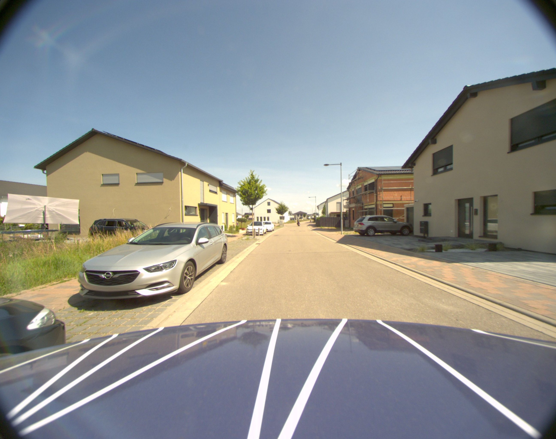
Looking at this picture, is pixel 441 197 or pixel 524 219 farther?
pixel 441 197

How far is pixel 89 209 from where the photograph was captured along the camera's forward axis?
16117 millimetres

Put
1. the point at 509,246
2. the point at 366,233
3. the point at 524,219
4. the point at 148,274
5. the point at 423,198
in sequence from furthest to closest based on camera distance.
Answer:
the point at 366,233 > the point at 423,198 > the point at 509,246 > the point at 524,219 > the point at 148,274

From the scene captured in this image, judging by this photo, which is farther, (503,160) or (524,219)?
(503,160)

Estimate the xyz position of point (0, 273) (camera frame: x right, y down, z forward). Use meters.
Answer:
(-5.99, 1.12, 4.20)

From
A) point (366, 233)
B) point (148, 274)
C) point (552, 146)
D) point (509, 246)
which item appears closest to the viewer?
point (148, 274)

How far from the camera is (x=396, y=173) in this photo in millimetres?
19388

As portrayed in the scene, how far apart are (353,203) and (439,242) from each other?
1799 cm

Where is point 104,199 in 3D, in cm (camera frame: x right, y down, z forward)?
(-1433, -180, 1600)

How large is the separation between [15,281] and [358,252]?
10890 millimetres

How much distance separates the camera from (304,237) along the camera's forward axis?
692 inches

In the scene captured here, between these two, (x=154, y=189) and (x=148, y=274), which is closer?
(x=148, y=274)

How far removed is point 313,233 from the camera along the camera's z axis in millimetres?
22338

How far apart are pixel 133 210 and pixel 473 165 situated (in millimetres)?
22315

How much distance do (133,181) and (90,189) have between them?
373cm

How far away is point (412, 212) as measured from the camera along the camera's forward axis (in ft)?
54.2

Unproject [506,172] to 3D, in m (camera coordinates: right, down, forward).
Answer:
(9.56, -2.07, 8.23)

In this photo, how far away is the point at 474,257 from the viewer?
7189 millimetres

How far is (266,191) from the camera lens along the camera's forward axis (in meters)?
17.5

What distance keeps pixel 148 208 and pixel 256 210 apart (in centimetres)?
6082

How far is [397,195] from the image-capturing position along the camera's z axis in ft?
65.2

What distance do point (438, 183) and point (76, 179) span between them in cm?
2683

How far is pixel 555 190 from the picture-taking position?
6679 millimetres
